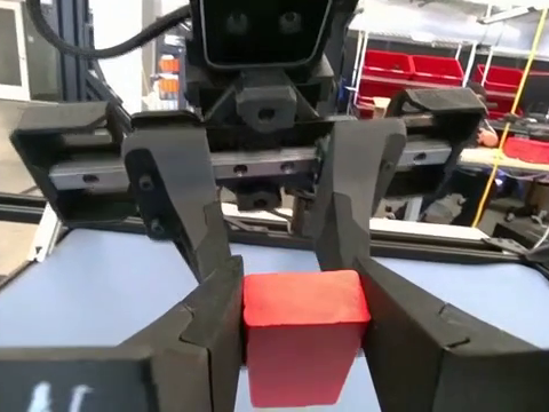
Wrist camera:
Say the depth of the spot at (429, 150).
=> 17.0 centimetres
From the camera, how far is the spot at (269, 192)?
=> 17.9 centimetres
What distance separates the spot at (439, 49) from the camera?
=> 382.1 centimetres
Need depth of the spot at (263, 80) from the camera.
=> 15.2 centimetres
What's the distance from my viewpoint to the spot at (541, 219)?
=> 335.7 centimetres
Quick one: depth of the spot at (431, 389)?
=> 6.3 centimetres
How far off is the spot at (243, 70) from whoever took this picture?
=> 15.2 centimetres
